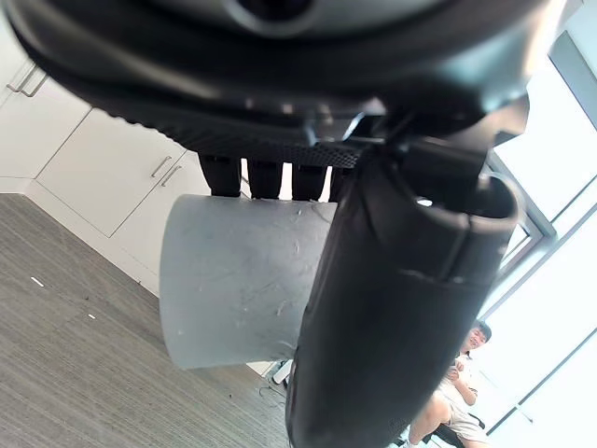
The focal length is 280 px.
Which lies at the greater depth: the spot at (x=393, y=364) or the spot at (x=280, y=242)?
spot at (x=280, y=242)

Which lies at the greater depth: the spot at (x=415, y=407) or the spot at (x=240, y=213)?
spot at (x=240, y=213)

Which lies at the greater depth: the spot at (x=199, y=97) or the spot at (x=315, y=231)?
spot at (x=315, y=231)

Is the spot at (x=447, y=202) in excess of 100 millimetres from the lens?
no

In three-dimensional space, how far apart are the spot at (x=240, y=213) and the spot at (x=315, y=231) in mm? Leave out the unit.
28

